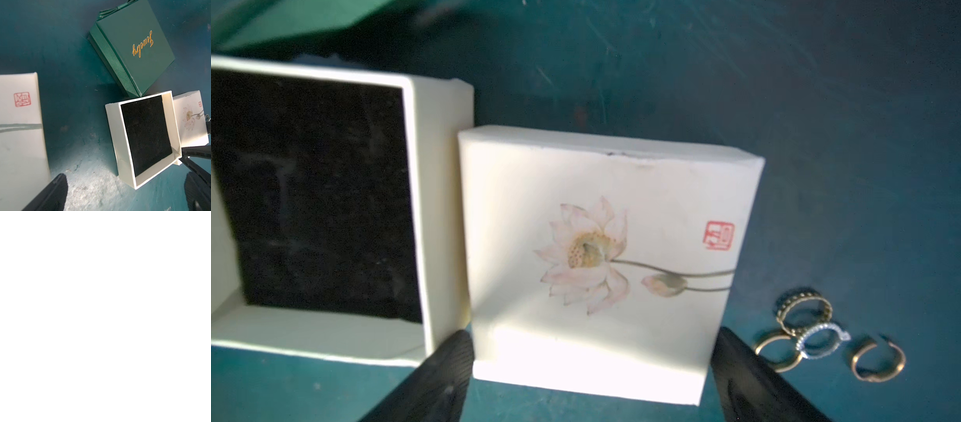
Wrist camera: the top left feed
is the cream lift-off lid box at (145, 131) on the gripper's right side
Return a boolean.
true
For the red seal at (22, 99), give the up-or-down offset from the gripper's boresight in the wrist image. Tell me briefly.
Should be 4.1 centimeters up.
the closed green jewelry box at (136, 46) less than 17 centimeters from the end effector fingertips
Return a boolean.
true
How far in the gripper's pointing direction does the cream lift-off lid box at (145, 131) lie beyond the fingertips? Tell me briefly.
Still 7.3 centimeters.
